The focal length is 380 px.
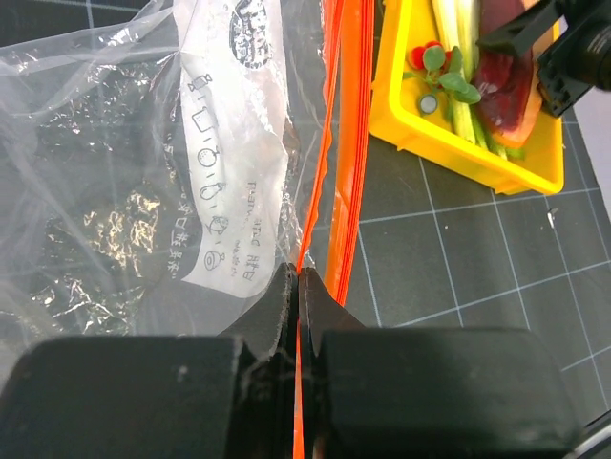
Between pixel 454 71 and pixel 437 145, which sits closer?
pixel 437 145

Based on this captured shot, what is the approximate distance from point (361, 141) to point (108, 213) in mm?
228

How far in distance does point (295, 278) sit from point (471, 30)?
459 mm

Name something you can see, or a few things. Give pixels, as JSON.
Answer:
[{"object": "zipper", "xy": [320, 163]}]

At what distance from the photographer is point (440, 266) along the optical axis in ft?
1.34

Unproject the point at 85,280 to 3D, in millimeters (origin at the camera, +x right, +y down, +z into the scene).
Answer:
(-163, 36, 274)

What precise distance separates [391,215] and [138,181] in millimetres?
245

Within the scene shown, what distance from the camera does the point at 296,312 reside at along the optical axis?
0.336 ft

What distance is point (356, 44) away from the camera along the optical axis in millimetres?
136

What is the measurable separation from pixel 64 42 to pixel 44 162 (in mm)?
101

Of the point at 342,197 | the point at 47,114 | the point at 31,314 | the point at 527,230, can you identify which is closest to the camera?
the point at 342,197

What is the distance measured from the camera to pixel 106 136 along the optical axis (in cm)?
29.8

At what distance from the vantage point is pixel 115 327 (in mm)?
273

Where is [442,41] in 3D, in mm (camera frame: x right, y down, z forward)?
(172, -240, 469)

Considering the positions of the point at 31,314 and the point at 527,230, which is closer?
the point at 31,314

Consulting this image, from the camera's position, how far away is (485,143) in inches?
17.76

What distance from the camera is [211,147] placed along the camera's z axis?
0.28 meters

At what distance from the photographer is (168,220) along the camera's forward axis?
0.30 metres
